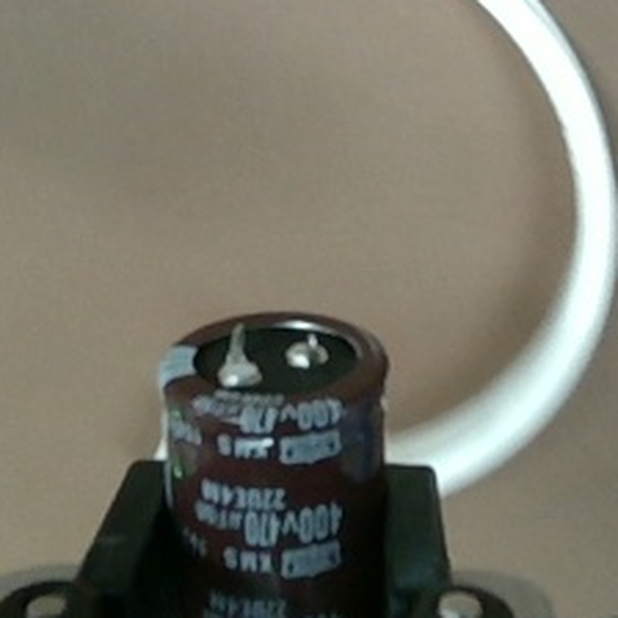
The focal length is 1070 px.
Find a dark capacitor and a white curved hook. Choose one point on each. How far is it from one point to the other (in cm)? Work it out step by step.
Dark capacitor: at (274, 520), depth ≈ 13.6 cm
White curved hook: at (594, 202), depth ≈ 25.3 cm
Gap in the image plane ≈ 7.7 cm
Depth gap = 25.3 − 13.6 = 11.7 cm
Total distance = √(gap in the image plane² + depth gap²) = √(7.7² + 11.7²) = 14.0 cm
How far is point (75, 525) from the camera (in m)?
0.335
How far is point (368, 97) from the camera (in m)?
0.283
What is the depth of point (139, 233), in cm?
30.7
